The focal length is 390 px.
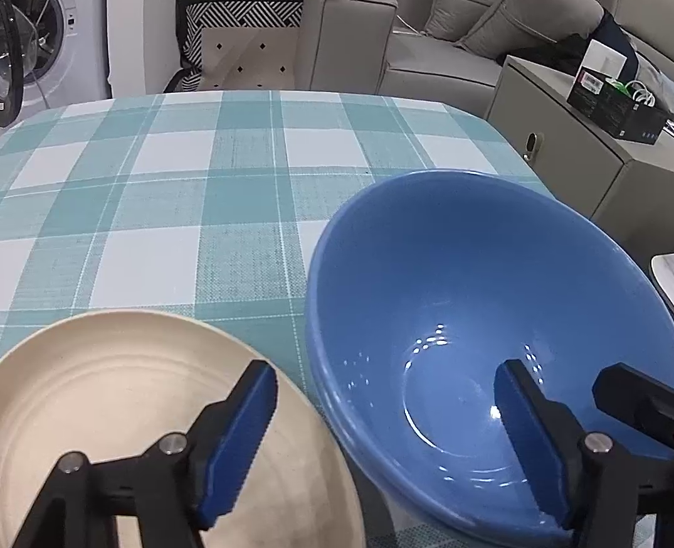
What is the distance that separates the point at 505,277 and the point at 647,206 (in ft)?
1.79

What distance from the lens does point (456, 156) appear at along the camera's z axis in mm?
400

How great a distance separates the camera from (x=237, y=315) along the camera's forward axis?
0.758 ft

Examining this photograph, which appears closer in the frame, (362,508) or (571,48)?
(362,508)

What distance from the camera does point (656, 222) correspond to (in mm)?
532

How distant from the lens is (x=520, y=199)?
18.0cm

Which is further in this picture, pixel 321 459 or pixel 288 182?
pixel 288 182

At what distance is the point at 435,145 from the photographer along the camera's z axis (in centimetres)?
41.3

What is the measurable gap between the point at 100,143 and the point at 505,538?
45.0 cm

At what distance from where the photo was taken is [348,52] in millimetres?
840

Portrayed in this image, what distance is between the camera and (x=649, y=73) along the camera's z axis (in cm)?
90.6

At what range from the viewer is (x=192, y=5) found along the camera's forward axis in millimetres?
1225

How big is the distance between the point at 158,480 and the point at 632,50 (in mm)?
1618

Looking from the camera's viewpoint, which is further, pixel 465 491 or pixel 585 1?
pixel 585 1

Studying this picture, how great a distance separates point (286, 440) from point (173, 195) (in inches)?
8.87

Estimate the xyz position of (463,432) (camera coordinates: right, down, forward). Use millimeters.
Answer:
(61, 80, 174)

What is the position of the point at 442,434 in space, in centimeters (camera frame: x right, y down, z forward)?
(5.0, 7.9, 17.2)

